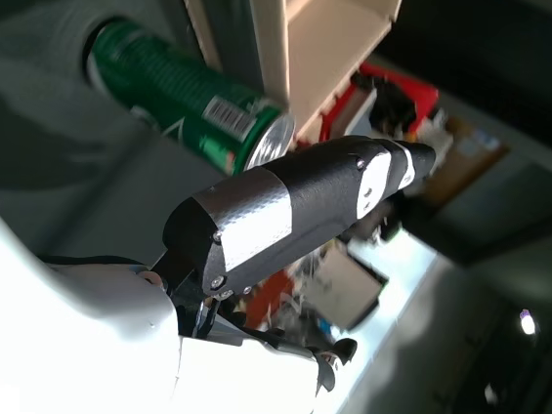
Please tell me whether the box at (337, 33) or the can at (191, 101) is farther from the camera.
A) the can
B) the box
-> B)
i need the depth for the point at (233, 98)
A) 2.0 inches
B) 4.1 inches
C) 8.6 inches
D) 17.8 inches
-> C)
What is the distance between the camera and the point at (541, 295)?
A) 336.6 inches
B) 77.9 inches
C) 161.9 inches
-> C)
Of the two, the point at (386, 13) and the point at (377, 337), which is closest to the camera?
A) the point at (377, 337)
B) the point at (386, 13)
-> B)
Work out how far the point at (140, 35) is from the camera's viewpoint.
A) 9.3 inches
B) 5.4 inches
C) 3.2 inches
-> A)
